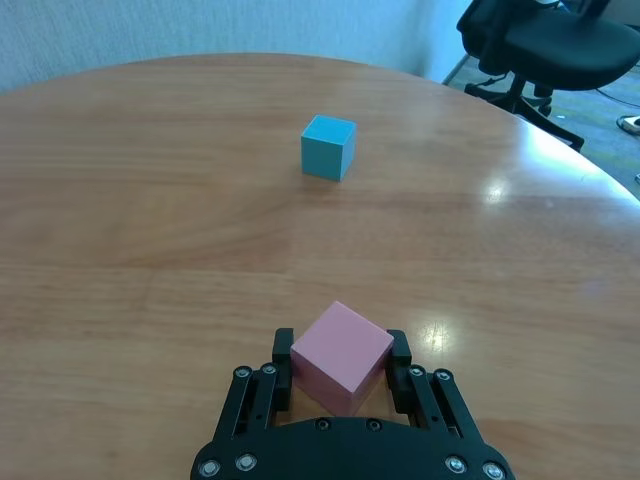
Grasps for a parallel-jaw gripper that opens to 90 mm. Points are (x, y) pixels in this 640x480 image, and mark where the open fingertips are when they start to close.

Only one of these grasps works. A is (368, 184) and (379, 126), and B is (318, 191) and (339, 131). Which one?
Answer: B

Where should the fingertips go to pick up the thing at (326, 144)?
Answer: [[295, 150], [364, 165]]

